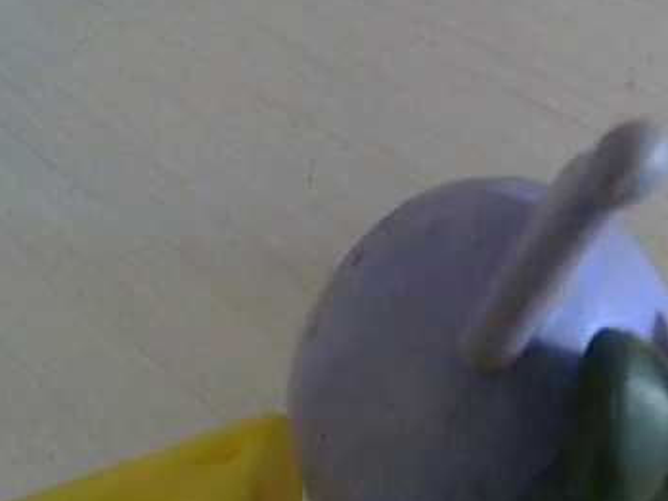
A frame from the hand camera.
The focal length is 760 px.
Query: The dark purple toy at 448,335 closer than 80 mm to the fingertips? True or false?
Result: true
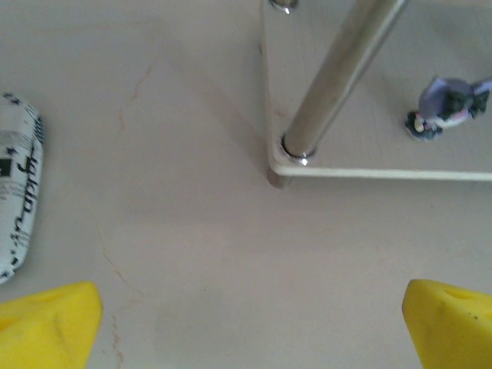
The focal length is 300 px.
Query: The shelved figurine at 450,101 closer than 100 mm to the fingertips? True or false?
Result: false
